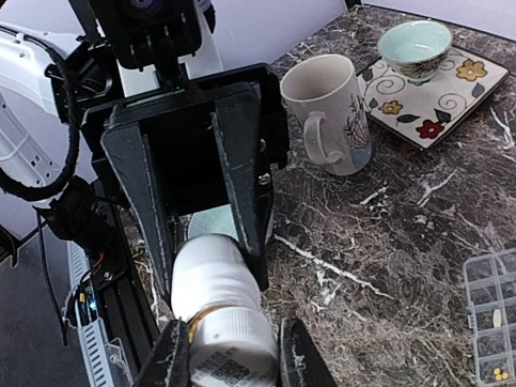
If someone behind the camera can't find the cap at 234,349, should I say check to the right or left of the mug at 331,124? Left
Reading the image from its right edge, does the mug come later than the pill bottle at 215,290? No
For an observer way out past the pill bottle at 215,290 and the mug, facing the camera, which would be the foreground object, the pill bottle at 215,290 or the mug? The mug
